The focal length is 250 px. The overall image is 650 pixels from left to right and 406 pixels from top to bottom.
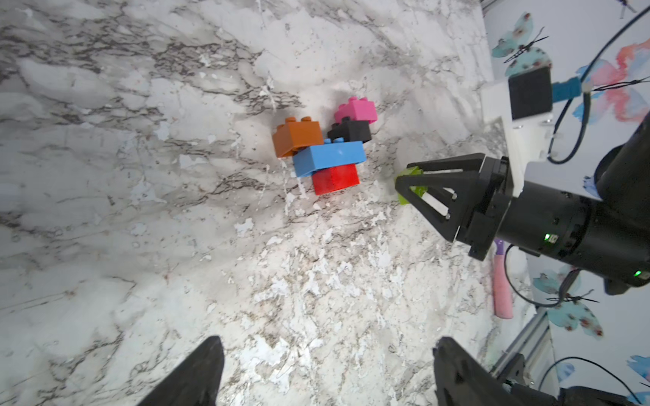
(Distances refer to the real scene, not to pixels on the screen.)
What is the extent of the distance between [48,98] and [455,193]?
290 millimetres

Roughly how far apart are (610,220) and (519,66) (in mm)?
608

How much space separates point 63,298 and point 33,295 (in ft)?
0.039

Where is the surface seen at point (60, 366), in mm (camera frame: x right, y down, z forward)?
(-142, 82, 138)

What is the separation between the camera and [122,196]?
0.530ft

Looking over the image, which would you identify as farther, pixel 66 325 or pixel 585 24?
pixel 585 24

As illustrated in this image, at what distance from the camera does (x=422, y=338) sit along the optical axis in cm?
31.9

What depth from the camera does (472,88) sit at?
20.21 inches

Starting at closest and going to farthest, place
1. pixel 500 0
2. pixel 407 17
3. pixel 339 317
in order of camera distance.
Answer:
pixel 339 317
pixel 407 17
pixel 500 0

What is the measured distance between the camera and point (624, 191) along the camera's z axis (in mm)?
161

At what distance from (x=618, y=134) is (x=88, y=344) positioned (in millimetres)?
845

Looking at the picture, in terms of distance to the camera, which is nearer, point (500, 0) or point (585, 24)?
point (585, 24)

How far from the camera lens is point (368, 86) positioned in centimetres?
31.8

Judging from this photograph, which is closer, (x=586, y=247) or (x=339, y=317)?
(x=586, y=247)

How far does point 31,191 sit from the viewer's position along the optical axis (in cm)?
14.0

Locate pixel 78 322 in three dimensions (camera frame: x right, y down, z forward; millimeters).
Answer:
(-138, 63, 144)

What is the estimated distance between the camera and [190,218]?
0.183 m

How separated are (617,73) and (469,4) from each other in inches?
12.55

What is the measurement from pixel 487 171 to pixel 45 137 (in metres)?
0.310

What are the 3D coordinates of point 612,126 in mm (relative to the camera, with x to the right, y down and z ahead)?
(593, -147, 517)

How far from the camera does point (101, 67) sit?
6.43 inches

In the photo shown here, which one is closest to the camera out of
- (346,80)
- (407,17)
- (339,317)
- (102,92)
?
(102,92)

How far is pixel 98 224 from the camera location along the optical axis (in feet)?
0.504
